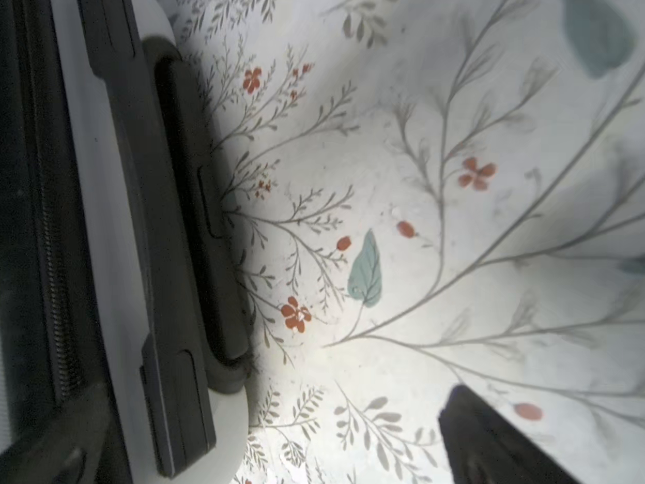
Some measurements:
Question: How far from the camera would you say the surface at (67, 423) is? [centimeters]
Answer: 7.6 cm

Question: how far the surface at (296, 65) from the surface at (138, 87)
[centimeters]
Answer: 8.0 cm

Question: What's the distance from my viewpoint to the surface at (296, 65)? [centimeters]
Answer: 17.3 cm

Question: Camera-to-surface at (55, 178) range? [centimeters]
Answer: 11.9 cm

